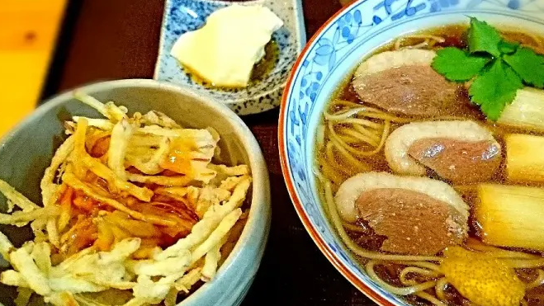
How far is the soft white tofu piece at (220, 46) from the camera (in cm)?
42.3
